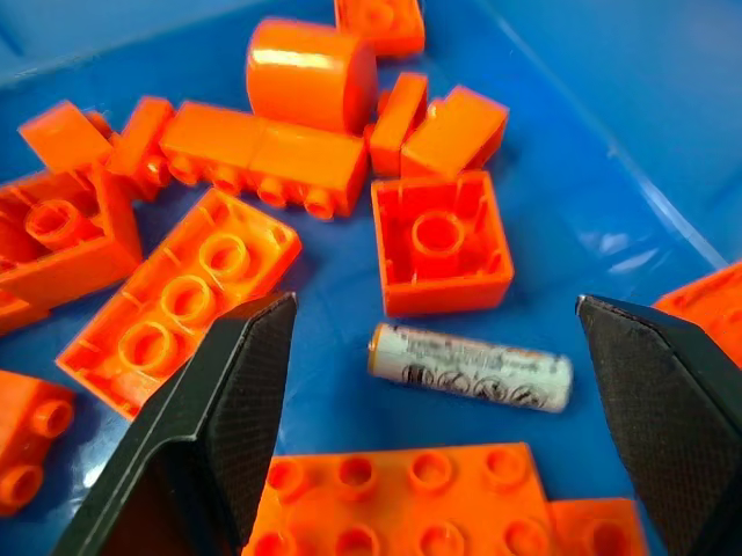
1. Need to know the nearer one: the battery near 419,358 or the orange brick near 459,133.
the battery
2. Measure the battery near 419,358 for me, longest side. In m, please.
~0.047 metres
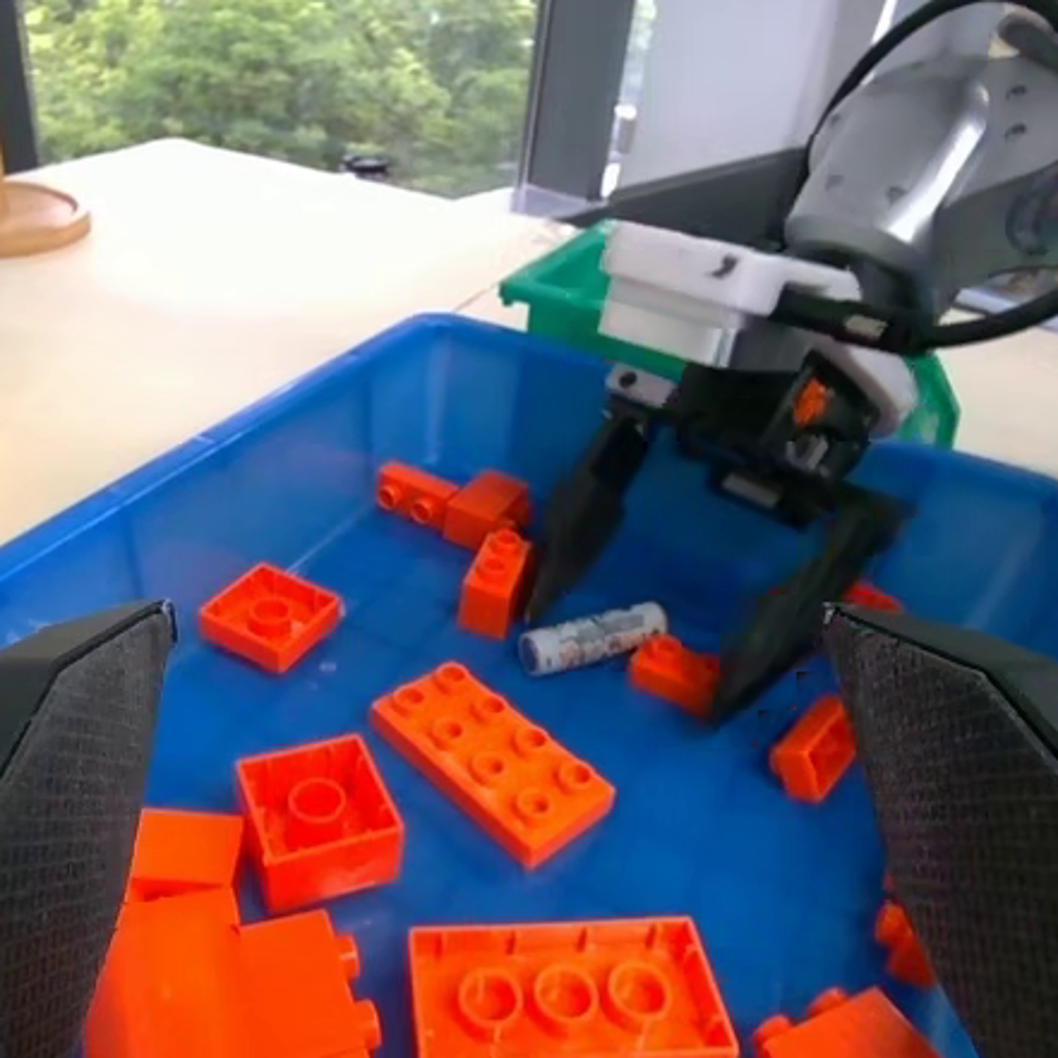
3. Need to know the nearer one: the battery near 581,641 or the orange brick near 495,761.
the orange brick
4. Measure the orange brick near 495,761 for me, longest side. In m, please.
~0.058 metres
